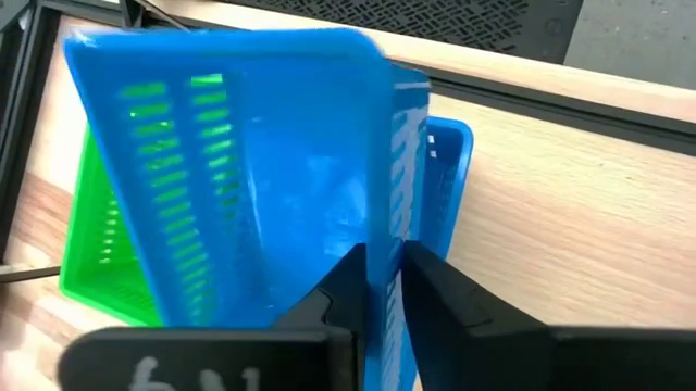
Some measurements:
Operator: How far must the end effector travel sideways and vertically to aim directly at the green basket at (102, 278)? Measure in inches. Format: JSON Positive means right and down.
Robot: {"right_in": -7.2, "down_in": 3.2}
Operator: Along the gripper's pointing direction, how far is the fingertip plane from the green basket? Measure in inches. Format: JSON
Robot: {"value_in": 4.3}
